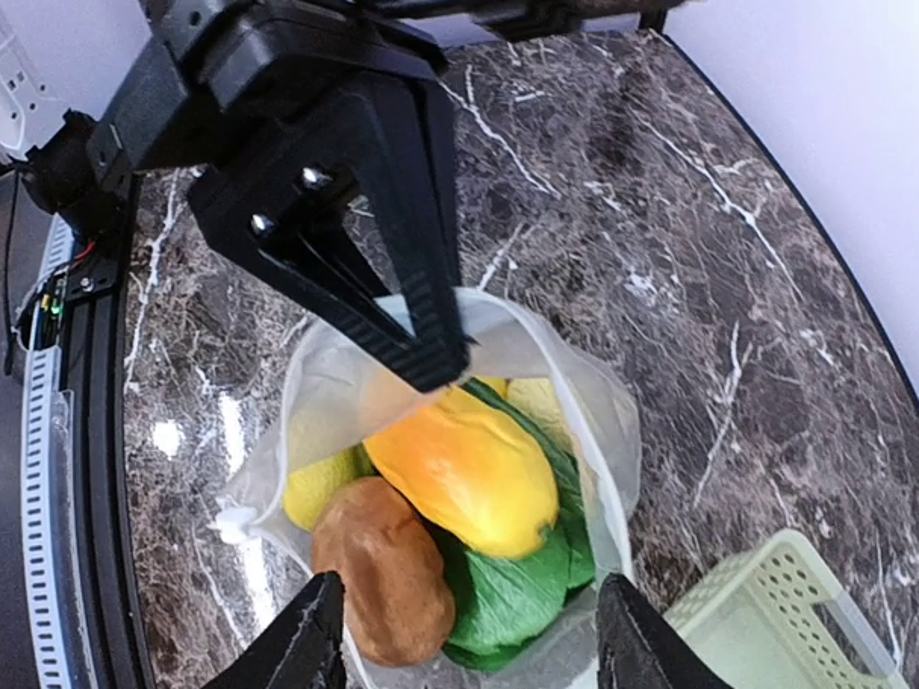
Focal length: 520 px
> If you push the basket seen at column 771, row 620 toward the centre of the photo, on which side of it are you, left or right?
Right
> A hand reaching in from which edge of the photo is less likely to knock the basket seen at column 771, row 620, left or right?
Left
